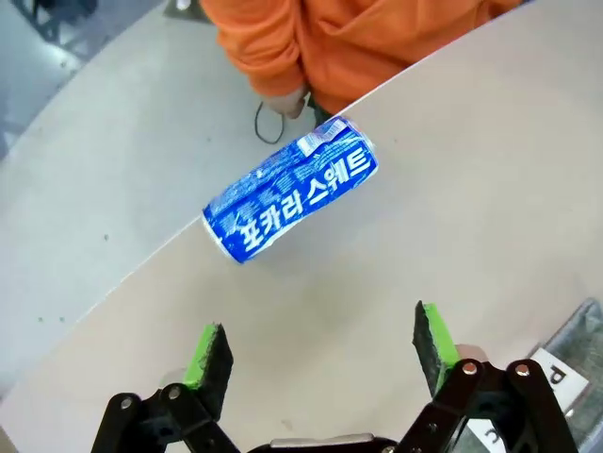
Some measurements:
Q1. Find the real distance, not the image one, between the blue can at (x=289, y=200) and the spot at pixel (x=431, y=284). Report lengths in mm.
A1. 142 mm

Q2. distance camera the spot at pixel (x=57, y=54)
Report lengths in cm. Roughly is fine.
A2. 115 cm

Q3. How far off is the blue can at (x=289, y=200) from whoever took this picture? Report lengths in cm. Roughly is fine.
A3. 24 cm

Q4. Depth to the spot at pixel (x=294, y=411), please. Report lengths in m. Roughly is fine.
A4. 0.27 m

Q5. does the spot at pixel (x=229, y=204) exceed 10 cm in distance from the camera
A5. yes

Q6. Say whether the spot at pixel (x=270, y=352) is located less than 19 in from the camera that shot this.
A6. yes

